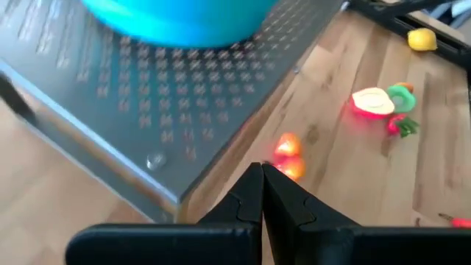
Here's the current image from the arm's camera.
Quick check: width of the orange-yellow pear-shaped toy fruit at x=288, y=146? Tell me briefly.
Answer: To grasp the orange-yellow pear-shaped toy fruit at x=288, y=146, the gripper must open about 0.028 meters.
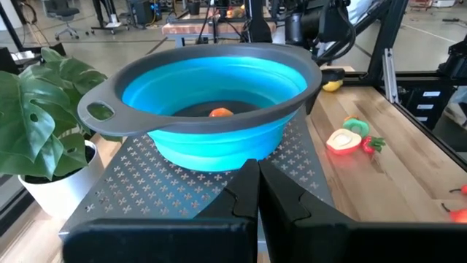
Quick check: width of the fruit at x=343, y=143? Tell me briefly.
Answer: To grasp the fruit at x=343, y=143, the gripper must open about 0.053 meters.
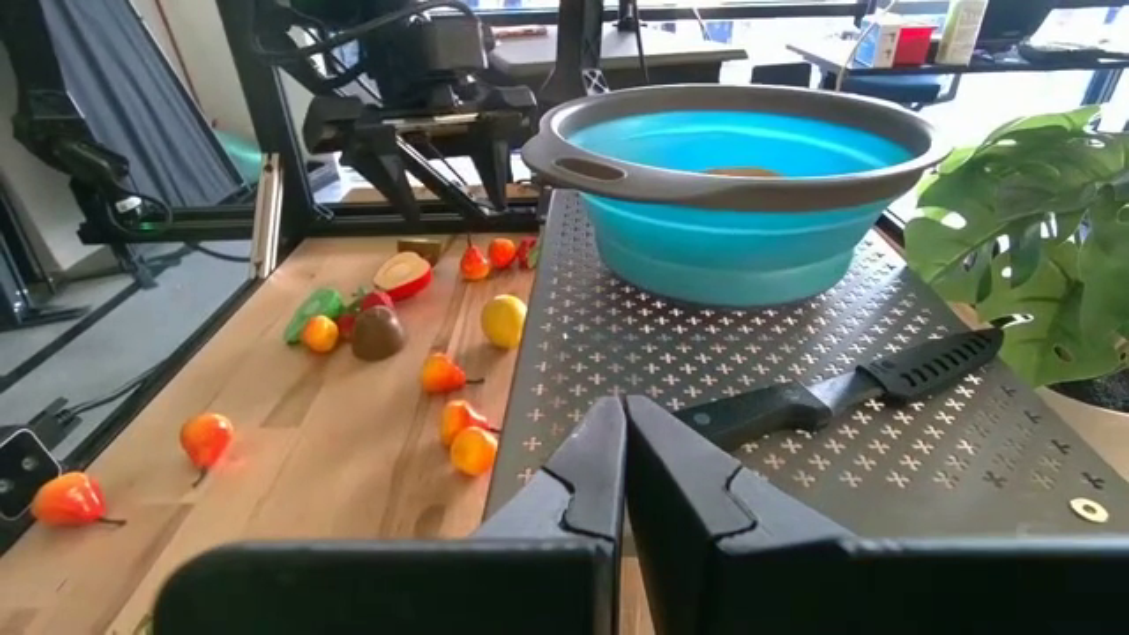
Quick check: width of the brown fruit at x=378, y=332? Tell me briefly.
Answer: To grasp the brown fruit at x=378, y=332, the gripper must open about 0.045 meters.
